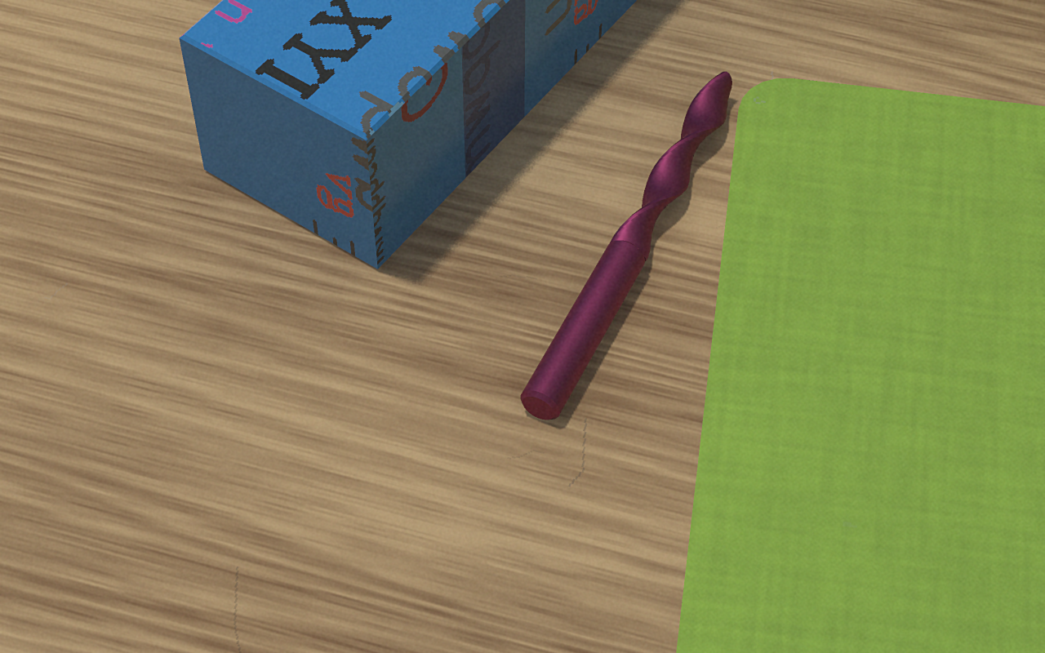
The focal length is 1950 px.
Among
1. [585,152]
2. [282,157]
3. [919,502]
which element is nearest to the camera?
[919,502]

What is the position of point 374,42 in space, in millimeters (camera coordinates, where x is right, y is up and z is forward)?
(-29, 56, 386)

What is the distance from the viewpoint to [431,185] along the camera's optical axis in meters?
0.406

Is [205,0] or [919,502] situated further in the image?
[205,0]

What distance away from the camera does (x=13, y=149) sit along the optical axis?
0.424 m

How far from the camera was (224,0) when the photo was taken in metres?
0.393

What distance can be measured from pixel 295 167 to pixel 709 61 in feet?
0.338

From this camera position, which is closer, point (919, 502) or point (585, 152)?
point (919, 502)

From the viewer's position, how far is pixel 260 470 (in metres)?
0.375

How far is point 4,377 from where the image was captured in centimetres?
38.8

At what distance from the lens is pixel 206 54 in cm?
38.6

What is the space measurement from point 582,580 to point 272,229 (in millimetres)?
105

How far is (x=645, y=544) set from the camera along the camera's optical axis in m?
0.365

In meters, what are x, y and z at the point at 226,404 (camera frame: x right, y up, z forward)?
(-0.058, -0.015, 0.384)

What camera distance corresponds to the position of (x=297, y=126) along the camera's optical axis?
1.259 feet

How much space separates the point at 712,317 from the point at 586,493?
0.050 meters

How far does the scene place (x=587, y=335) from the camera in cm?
38.5

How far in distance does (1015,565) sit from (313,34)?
0.557 feet

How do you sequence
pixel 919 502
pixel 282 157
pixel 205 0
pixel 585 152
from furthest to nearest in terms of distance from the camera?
pixel 205 0
pixel 585 152
pixel 282 157
pixel 919 502

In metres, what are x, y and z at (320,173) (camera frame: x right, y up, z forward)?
(-0.040, 0.031, 0.391)

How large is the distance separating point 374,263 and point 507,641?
90 millimetres
